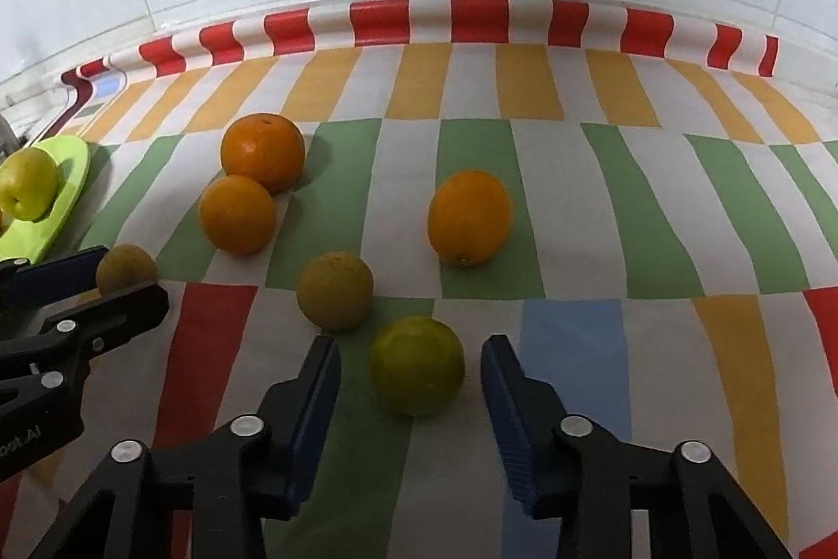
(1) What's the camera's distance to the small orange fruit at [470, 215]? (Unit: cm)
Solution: 14.5
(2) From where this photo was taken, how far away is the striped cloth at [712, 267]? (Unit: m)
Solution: 0.145
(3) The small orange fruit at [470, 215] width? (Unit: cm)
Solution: 3.1
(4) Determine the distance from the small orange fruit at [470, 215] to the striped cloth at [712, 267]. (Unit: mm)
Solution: 110
